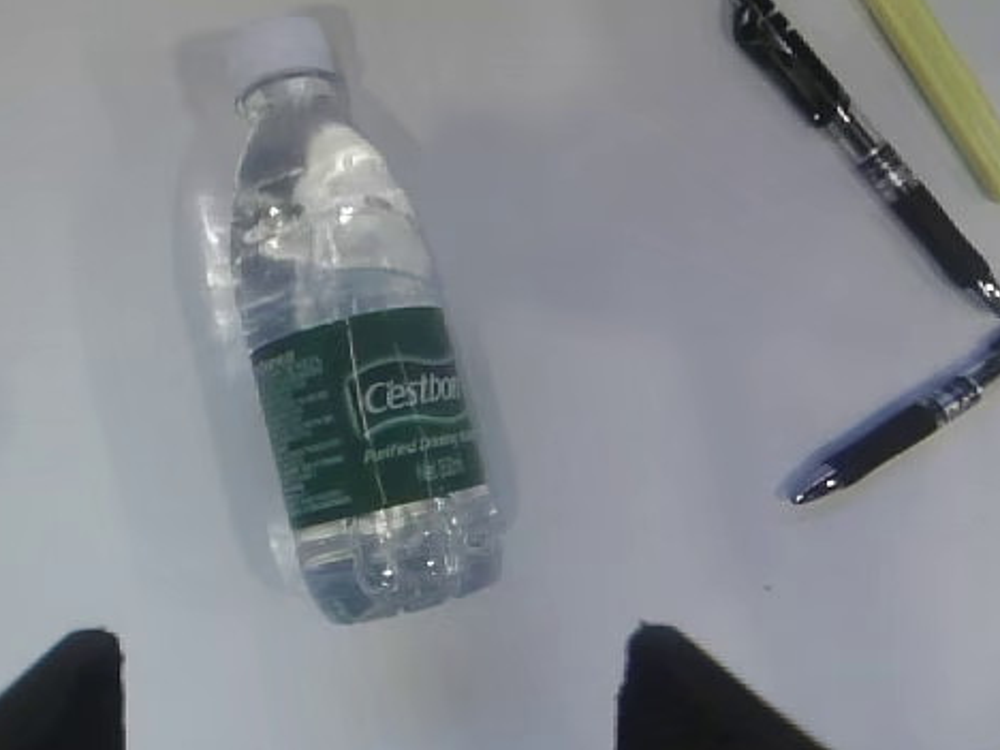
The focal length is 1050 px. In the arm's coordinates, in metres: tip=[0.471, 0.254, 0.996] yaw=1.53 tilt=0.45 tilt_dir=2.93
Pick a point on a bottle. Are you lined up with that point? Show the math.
Bottle: at (353, 398)
Spot straight below the gripper: (309, 585)
Error right in the picture ≈ 0.010 m
Error up in the picture ≈ 0.051 m
Picture right, in the arm's axes = (cos(yaw), sin(yaw)) = (cos(1.53), sin(1.53)) = (0.041, 0.999)
Picture up, in the arm's axes = (-sin(yaw), cos(yaw)) = (-0.999, 0.041)
Move = error right × picture right + error up × picture up = 0.010 × (0.041, 0.999) + 0.051 × (-0.999, 0.041) = (-0.051, 0.012) m
Target = tip + move = (0.471, 0.254) + (-0.051, 0.012) = (0.420, 0.266) m
Distance to move = √((-0.051)² + 0.012²) = 0.052 m
Lined up (within 0.02 m)? 0.052 ≥ 0.02, so no
